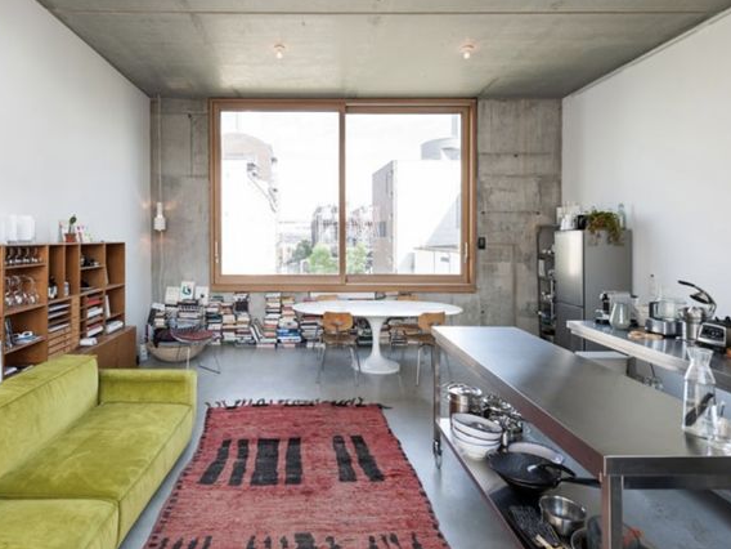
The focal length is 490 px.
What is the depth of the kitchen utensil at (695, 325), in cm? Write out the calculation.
Edges: (695, 305), (694, 342)
Physical size ≈ 26.3 cm
Size in the image = √((695 − 694)² + (342 − 305)²) = 37 px
Depth = focal length × physical size ÷ size in the image = 490 × 26.3 ÷ 37 = 348.3 cm
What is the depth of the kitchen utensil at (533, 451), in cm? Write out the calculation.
Edges: (510, 444), (565, 458)
Physical size ≈ 32.3 cm
Size in the image = √((565 − 510)² + (458 − 444)²) = 57 px
Depth = focal length × physical size ÷ size in the image = 490 × 32.3 ÷ 57 = 277.7 cm
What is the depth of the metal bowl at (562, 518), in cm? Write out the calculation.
Edges: (542, 495), (577, 530)
Physical size ≈ 22.5 cm
Size in the image = √((577 − 542)² + (530 − 495)²) = 49 px
Depth = focal length × physical size ÷ size in the image = 490 × 22.5 ÷ 49 = 225.0 cm
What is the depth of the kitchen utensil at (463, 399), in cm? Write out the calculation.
Edges: (447, 399), (483, 399)
Physical size ≈ 24.3 cm
Size in the image = 483 − 447 = 36 px
Depth = focal length × physical size ÷ size in the image = 490 × 24.3 ÷ 36 = 330.8 cm
